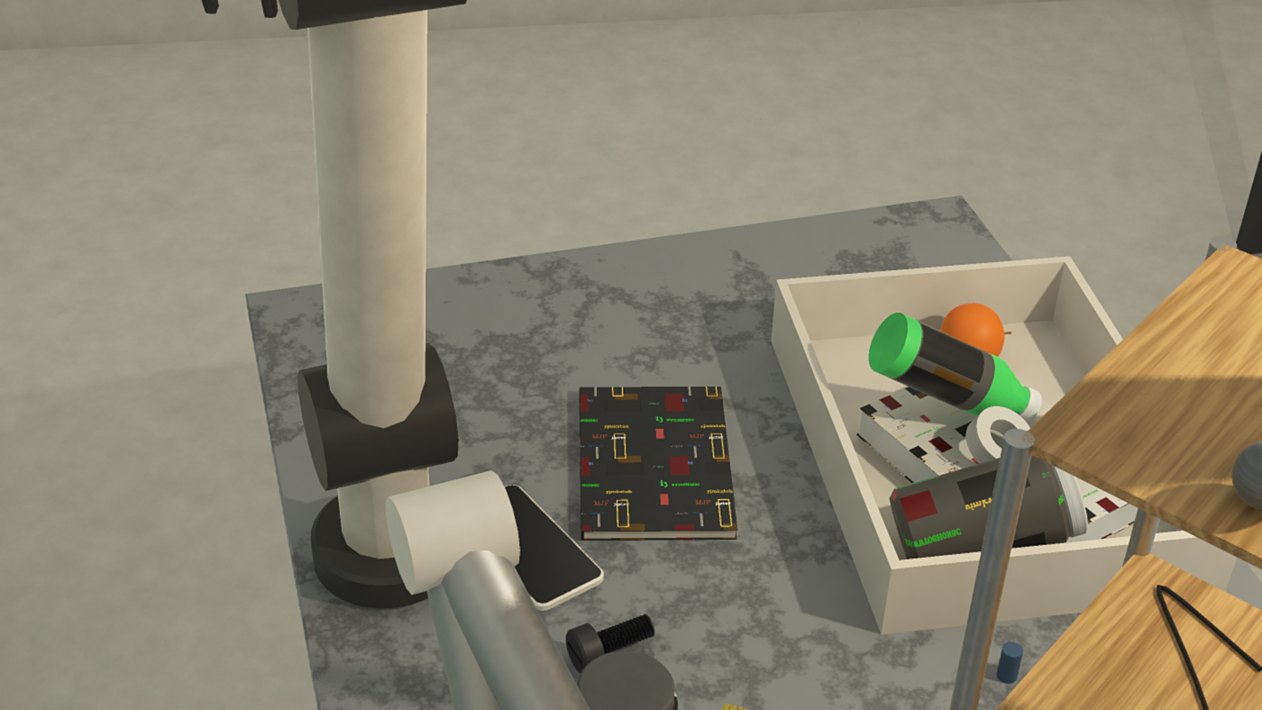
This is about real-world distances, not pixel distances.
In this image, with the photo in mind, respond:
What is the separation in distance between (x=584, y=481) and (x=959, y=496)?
13.24 inches

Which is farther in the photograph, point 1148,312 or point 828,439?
point 1148,312

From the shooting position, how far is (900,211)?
1944 mm

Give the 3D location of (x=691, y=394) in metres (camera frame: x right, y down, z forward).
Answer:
(0.058, 0.037, 1.664)

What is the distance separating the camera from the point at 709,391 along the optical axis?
5.472 feet

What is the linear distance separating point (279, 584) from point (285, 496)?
1.04m

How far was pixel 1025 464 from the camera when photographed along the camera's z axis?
34.54 inches

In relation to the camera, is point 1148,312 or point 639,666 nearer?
point 639,666

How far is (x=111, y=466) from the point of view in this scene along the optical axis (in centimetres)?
275.1

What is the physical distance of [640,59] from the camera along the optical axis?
12.573 feet

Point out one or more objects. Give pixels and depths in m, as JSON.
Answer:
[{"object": "book", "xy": [654, 464], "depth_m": 1.584}, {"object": "cap", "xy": [1010, 662], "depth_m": 1.387}]

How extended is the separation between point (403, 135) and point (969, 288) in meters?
0.77

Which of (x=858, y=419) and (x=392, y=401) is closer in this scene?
(x=392, y=401)

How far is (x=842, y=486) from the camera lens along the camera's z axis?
1.52m

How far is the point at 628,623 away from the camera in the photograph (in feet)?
4.62

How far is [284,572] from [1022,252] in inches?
59.48

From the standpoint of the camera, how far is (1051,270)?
1.74 m

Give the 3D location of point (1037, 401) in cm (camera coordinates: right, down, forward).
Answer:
(36.6, 4.2, 158.1)
